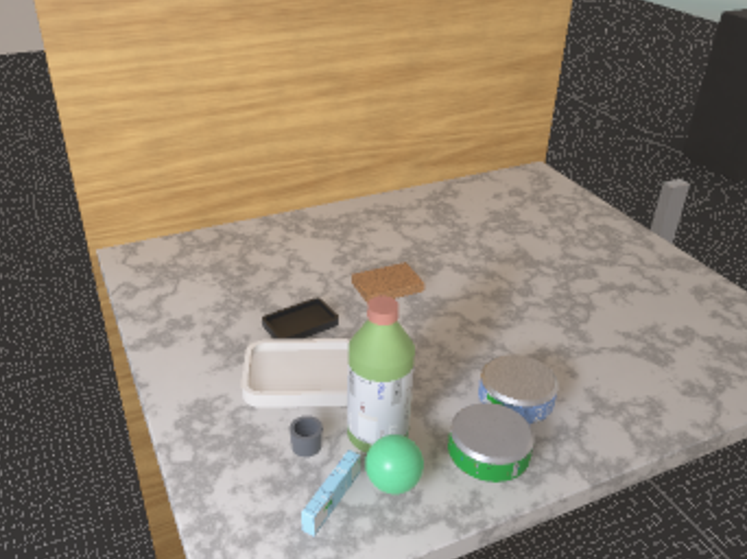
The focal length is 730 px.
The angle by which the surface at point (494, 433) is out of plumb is 90 deg.
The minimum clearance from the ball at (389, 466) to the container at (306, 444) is 5.7 centimetres.
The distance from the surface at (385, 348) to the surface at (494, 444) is 15.2 centimetres.
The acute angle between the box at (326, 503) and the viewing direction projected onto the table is 27 deg.
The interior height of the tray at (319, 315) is 0.8 centimetres.
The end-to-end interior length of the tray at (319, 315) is 8.0 centimetres.
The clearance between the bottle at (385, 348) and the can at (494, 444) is 4.3 centimetres.
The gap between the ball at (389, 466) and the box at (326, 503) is 0.7 centimetres.
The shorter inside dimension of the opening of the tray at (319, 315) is 4.8 centimetres.
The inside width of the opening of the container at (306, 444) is 2.5 centimetres.
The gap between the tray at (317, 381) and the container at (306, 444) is 4.2 centimetres.
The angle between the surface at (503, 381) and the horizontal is 1 deg.
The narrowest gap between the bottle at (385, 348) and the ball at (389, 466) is 1.1 centimetres.
